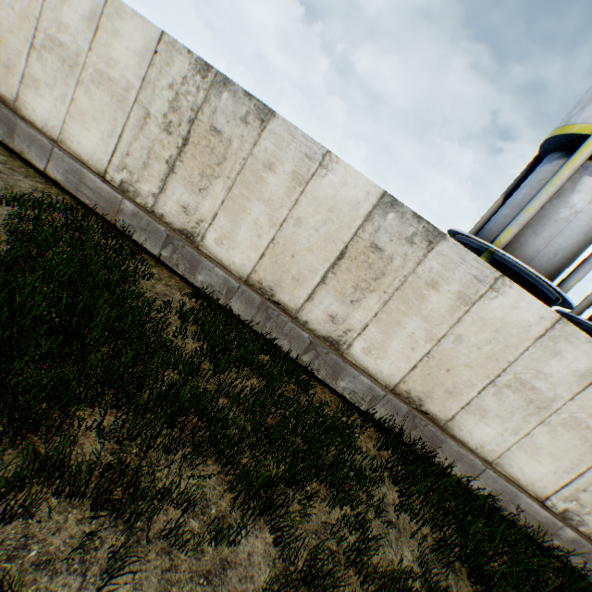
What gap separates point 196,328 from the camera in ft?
17.5

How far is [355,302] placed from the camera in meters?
5.71

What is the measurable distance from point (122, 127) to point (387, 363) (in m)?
7.02

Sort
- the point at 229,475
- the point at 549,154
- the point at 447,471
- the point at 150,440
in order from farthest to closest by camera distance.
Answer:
the point at 549,154
the point at 447,471
the point at 229,475
the point at 150,440

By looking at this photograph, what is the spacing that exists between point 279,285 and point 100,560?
4457mm

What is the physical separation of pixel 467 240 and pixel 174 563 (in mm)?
12408

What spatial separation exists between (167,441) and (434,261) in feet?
16.0

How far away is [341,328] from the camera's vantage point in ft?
19.3

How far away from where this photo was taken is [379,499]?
447cm

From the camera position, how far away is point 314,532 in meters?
3.46

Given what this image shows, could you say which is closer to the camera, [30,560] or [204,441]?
[30,560]

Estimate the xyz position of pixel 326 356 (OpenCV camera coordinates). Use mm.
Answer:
(613, 1235, 6035)

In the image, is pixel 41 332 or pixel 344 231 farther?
pixel 344 231

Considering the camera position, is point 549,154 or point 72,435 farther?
point 549,154

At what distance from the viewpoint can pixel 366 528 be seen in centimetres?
383

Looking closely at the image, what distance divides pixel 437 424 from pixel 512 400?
141cm

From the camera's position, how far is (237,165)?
5570 mm

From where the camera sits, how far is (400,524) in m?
4.39

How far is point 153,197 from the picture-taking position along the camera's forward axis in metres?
6.05

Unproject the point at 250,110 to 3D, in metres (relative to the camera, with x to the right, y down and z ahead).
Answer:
(-0.82, -3.33, 5.31)

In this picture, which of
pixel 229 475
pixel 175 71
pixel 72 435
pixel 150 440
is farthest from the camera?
pixel 175 71

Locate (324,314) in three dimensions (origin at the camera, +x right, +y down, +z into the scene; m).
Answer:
(0.56, 0.36, 5.88)

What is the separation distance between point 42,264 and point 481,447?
7986 millimetres
